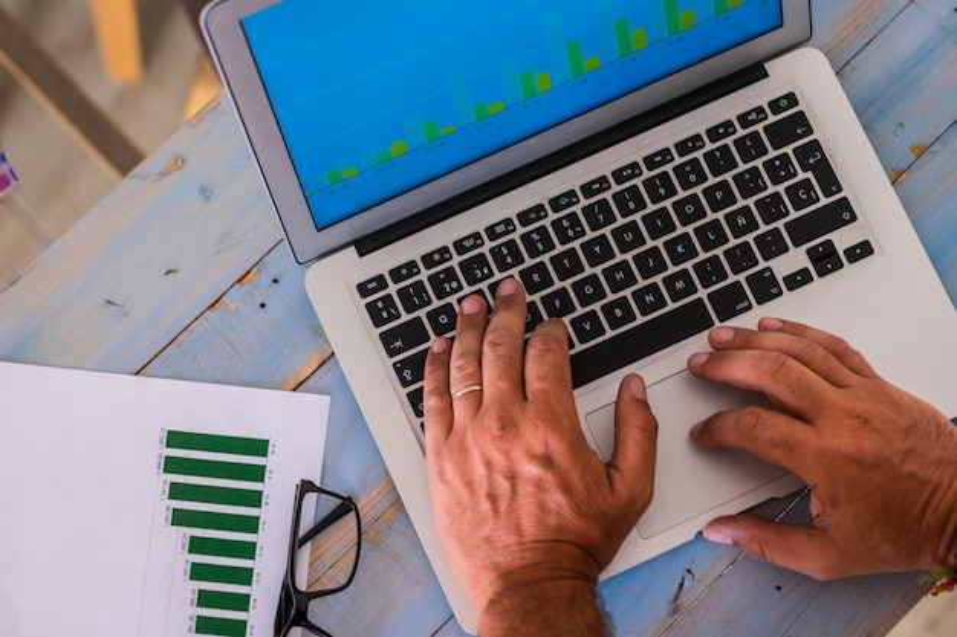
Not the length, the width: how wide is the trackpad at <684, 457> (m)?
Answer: 0.097 m.
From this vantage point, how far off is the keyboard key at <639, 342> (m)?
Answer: 0.835 m.
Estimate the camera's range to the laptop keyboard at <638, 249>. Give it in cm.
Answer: 84.0 cm.
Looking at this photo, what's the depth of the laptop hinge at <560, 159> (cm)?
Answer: 85.1 cm.
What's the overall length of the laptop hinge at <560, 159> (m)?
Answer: 0.253 m.
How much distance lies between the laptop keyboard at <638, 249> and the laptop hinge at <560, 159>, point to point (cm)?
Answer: 6.8 cm.
